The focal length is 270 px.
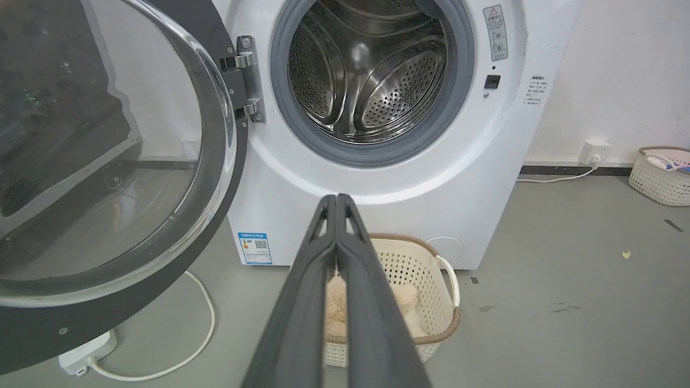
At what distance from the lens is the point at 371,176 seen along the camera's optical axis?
54.0 centimetres

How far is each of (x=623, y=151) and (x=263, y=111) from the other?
143.9cm

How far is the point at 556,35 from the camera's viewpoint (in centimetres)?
37.8

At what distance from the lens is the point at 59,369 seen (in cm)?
48.8

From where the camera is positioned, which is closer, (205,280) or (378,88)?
(205,280)

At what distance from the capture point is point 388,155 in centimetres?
51.8

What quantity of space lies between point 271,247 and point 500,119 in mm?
552

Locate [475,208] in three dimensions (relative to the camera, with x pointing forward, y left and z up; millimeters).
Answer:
(556, -279, -43)

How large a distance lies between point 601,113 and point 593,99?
7.9 centimetres

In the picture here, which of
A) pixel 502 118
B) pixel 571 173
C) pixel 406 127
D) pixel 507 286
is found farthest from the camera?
pixel 571 173

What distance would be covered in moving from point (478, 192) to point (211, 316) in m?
0.640

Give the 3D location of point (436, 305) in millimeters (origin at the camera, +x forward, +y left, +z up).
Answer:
(512, -183, -229)

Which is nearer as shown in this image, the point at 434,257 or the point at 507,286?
the point at 434,257

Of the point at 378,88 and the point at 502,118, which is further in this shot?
the point at 378,88

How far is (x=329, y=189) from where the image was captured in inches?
21.98

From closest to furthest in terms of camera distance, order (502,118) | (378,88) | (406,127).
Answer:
(502,118) < (406,127) < (378,88)

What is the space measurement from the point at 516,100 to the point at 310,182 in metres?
0.399

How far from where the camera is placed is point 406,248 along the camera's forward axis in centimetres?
59.6

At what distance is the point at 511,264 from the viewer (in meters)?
0.721

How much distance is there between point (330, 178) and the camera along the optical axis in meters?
0.546

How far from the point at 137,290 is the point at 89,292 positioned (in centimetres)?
13.4

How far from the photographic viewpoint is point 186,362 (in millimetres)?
507

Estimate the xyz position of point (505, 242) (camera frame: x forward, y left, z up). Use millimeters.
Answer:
(789, -490, -165)
